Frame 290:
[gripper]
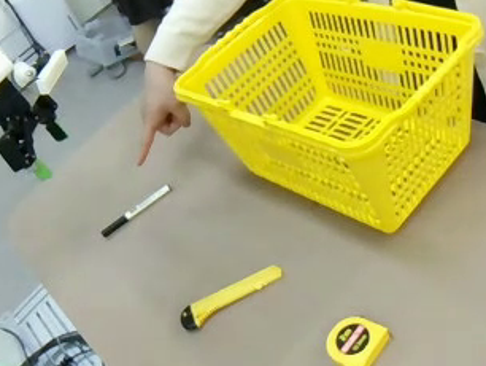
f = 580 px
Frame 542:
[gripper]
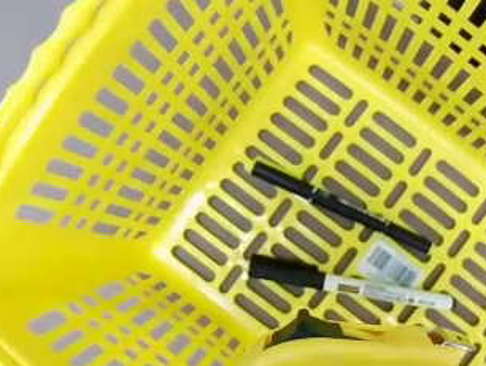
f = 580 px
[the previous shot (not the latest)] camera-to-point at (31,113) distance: 0.799 meters
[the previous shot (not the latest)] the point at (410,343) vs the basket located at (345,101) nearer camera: the point at (410,343)
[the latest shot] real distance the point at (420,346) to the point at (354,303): 0.248 meters
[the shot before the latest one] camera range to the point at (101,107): 3.425 meters
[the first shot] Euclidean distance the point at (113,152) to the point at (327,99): 0.443 meters
